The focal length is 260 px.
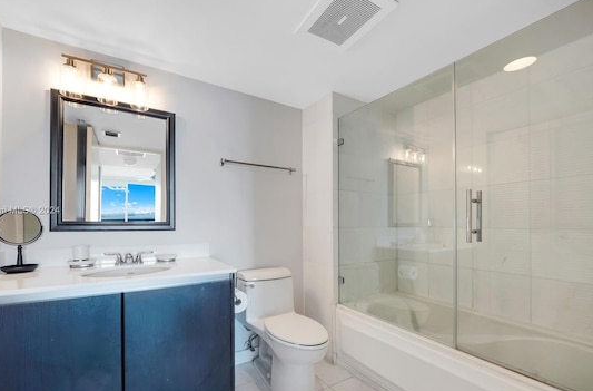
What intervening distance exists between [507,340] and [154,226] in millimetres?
2453

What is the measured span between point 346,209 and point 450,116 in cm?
104

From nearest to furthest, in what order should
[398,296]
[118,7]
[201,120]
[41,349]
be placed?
1. [41,349]
2. [118,7]
3. [201,120]
4. [398,296]

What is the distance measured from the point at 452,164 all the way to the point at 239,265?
1789 millimetres

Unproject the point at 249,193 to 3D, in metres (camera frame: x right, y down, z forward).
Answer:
(-0.39, -0.01, 2.06)

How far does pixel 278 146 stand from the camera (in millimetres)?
2258

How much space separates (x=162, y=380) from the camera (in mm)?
1133

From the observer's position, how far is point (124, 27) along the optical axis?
1.37 metres

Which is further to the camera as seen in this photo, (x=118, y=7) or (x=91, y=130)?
(x=91, y=130)

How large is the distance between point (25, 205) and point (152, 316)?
987 mm

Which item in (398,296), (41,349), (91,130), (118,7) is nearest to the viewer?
(41,349)

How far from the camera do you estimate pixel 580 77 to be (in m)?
1.59

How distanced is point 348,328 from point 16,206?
223 centimetres

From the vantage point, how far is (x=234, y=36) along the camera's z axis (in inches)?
58.5

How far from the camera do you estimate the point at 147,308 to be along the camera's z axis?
3.67 ft

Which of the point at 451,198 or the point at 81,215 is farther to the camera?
the point at 451,198

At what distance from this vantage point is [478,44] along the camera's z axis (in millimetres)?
1681

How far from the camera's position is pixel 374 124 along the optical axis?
2305mm

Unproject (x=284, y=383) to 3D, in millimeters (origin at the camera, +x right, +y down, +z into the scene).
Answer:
(-82, 1158, 1498)

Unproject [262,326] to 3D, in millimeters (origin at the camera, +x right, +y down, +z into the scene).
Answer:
(-241, 894, 1663)

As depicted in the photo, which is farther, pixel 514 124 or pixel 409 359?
pixel 514 124

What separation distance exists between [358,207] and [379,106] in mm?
856

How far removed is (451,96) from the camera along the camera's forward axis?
2035 millimetres
